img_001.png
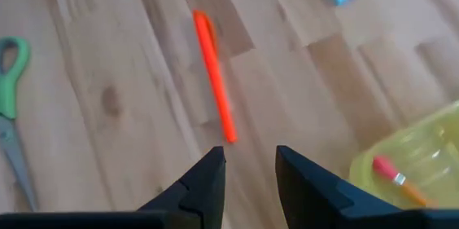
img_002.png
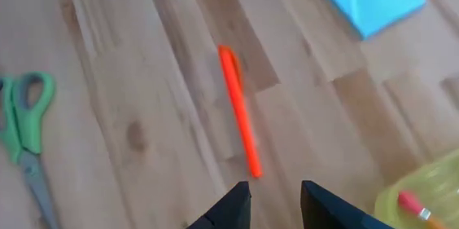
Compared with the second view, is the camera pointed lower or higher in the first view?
Lower

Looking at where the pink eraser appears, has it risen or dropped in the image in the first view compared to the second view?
Risen

